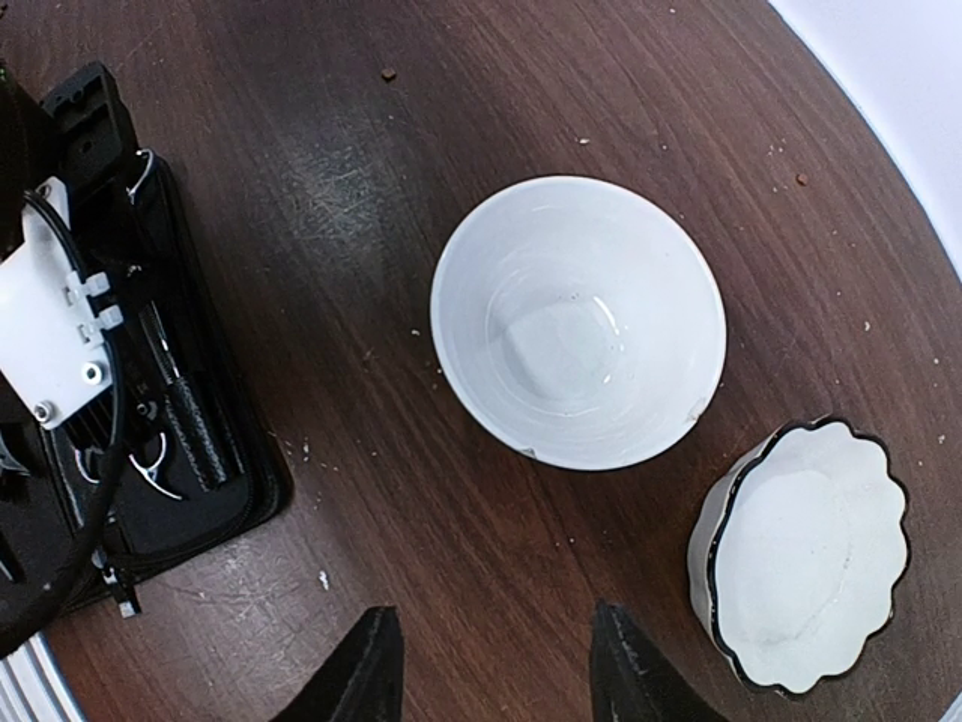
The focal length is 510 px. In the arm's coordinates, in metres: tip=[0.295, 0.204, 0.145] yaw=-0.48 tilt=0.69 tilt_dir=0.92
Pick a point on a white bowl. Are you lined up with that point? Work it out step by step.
White bowl: at (579, 315)
Where the gripper would land if it went straight down: (457, 555)
Offset right in the image ~ 0.059 m
Offset up in the image ~ 0.111 m
Image right, in the arm's axes = (cos(yaw), sin(yaw)) = (cos(-0.48), sin(-0.48)) = (0.887, -0.462)
Image up, in the arm's axes = (-sin(yaw), cos(yaw)) = (0.462, 0.887)
Move = offset right * image right + offset up * image up = 0.059 * (0.887, -0.462) + 0.111 * (0.462, 0.887) = (0.104, 0.071) m
Goal = tip + move = (0.295, 0.204) + (0.104, 0.071) = (0.399, 0.275) m
Distance to move = sqrt(0.104**2 + 0.071**2) = 0.126 m
Lined up (within 0.02 m)? 0.126 >= 0.02, so no
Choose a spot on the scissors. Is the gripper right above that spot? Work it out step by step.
Scissors: at (152, 470)
Where the gripper would land if it went straight down: (457, 555)
Offset right in the image ~ -0.146 m
Offset up in the image ~ 0.033 m
Image right, in the arm's axes = (cos(yaw), sin(yaw)) = (cos(-0.48), sin(-0.48)) = (0.887, -0.462)
Image up, in the arm's axes = (-sin(yaw), cos(yaw)) = (0.462, 0.887)
Move = offset right * image right + offset up * image up = -0.146 * (0.887, -0.462) + 0.033 * (0.462, 0.887) = (-0.114, 0.097) m
Goal = tip + move = (0.295, 0.204) + (-0.114, 0.097) = (0.181, 0.301) m
Distance to move = sqrt((-0.114)**2 + 0.097**2) = 0.150 m
Lined up (within 0.02 m)? 0.150 >= 0.02, so no
